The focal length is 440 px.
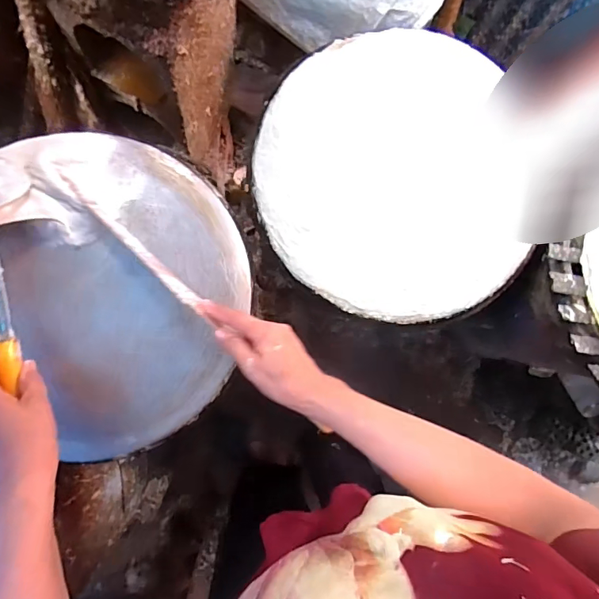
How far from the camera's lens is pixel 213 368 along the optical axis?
1.737 ft

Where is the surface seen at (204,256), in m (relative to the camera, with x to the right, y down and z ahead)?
(-0.116, -0.053, 0.538)

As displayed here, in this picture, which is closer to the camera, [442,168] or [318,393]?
[318,393]

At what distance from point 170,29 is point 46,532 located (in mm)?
618

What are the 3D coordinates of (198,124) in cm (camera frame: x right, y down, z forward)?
(-19.9, -34.3, 86.8)

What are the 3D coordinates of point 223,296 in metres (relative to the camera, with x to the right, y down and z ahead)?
(-0.093, -0.003, 0.535)

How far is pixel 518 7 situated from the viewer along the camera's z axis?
4.302 feet

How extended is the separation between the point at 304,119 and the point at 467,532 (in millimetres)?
494

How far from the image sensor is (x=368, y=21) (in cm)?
78.5

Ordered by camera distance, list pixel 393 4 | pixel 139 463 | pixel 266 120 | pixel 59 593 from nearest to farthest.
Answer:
pixel 59 593 < pixel 266 120 < pixel 393 4 < pixel 139 463

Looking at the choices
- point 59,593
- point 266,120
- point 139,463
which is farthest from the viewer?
point 139,463

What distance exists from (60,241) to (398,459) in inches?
17.23

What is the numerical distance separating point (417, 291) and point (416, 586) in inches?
14.12

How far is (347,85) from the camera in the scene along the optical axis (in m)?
0.590

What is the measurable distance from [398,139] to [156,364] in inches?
16.32

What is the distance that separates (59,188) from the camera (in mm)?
497

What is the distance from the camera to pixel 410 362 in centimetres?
146.5

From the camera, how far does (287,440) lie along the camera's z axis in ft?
4.101

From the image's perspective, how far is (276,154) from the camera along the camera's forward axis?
22.23 inches

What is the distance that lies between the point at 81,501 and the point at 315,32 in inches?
34.25

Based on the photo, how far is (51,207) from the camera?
0.497m

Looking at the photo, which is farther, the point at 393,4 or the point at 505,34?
the point at 505,34

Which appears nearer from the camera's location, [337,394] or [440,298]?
[337,394]
